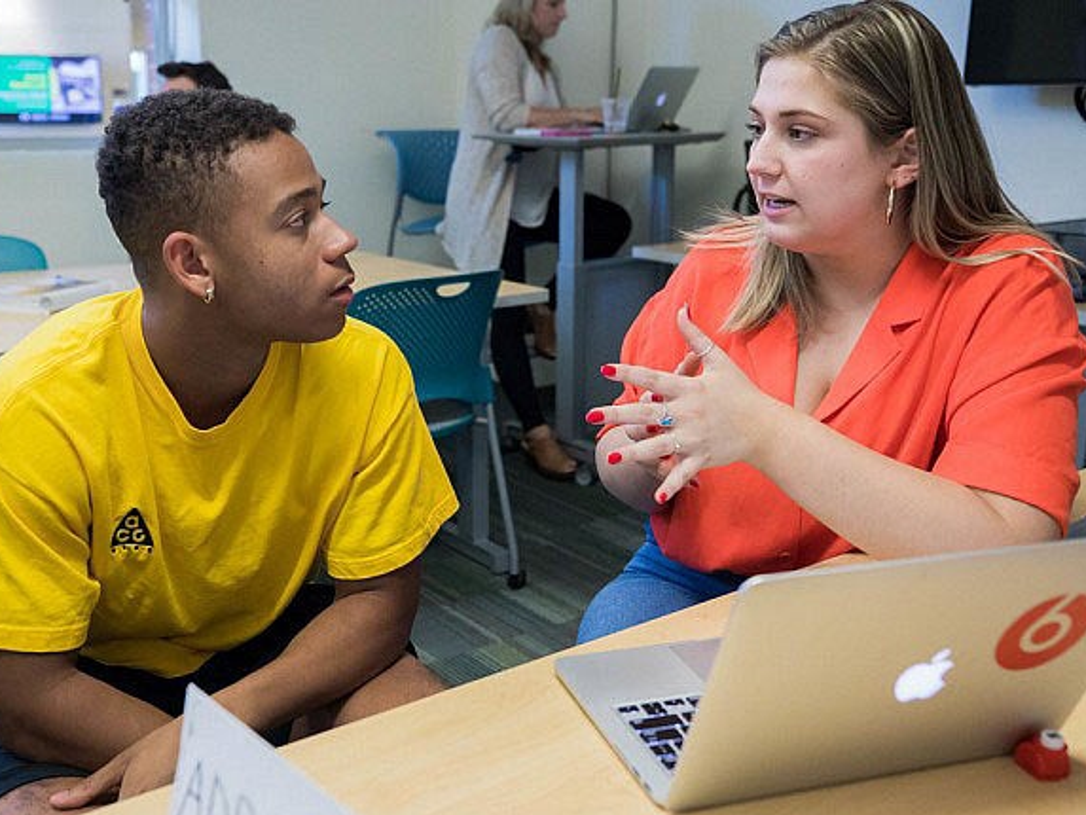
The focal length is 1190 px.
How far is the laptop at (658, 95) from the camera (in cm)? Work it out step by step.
Endpoints: (626, 131), (698, 68)
Actual span ≈ 32.5 cm
Span in pixels = sqrt((698 - 626)^2 + (131 - 68)^2) = 96 px
Distance = focal length * actual span / span in pixels = 1190 * 32.5 / 96 = 402.9 cm
